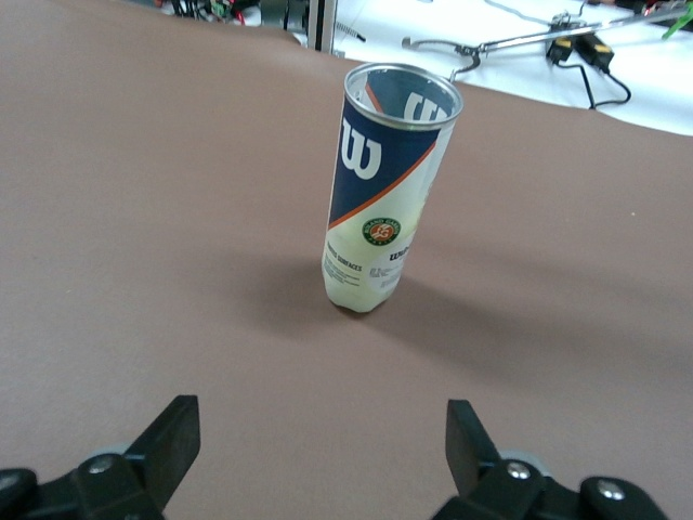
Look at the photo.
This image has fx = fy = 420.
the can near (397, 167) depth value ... 26.5 cm
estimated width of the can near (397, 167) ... 6.8 cm
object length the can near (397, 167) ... 20.8 cm
